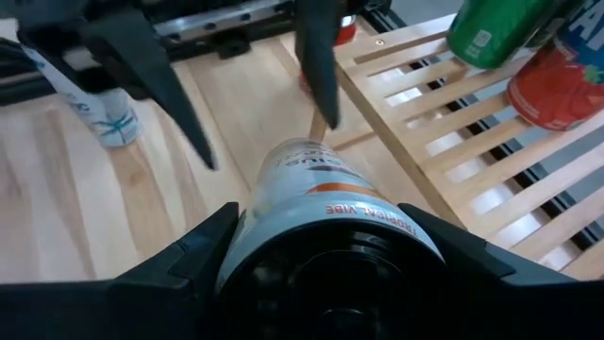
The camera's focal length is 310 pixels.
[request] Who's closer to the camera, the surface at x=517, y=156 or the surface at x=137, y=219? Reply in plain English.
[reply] In the depth comparison of the surface at x=517, y=156 and the surface at x=137, y=219, the closer one is the surface at x=517, y=156.
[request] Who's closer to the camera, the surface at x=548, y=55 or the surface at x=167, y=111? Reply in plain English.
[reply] In the depth comparison of the surface at x=548, y=55 and the surface at x=167, y=111, the closer one is the surface at x=167, y=111.
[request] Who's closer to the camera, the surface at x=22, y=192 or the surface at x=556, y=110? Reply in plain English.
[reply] In the depth comparison of the surface at x=22, y=192 and the surface at x=556, y=110, the closer one is the surface at x=556, y=110.
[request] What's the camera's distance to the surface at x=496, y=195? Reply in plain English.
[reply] The surface at x=496, y=195 has a depth from the camera of 409 mm.
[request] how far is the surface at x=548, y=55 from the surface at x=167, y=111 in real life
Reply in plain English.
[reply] The real-world distance between the surface at x=167, y=111 and the surface at x=548, y=55 is approximately 271 mm.
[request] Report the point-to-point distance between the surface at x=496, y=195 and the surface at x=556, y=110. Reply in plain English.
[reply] The distance of the surface at x=496, y=195 from the surface at x=556, y=110 is about 200 mm.
